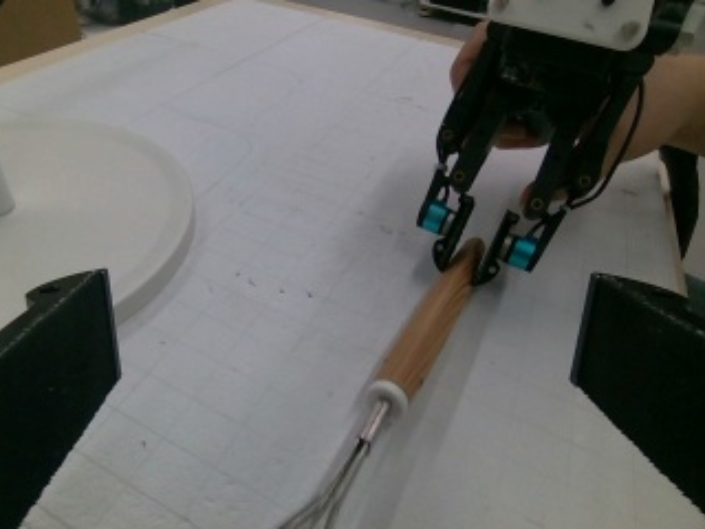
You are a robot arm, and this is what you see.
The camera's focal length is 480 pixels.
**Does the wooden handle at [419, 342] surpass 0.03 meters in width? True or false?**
False

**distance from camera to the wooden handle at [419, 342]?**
0.210 meters

